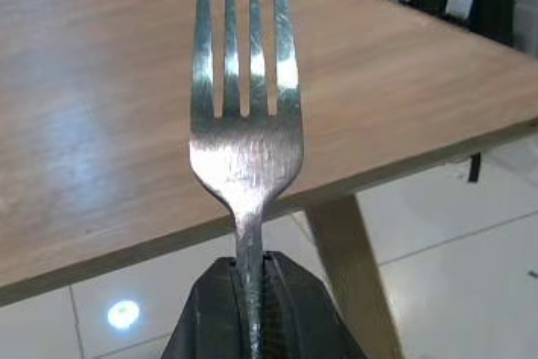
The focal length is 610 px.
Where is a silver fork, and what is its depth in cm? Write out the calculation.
Pixel: (246, 157)
Opposite edges: (197, 179), (296, 174)
Size in the image = √((296 − 197)² + (179 − 174)²) = 99 px
Real size ≈ 2.0 cm
Distance from the camera = focal length × real size / size in the image = 610 × 2.0 / 99 = 12.3 cm
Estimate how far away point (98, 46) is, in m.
0.588
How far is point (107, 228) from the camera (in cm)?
33.1
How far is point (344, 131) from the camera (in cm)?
37.4
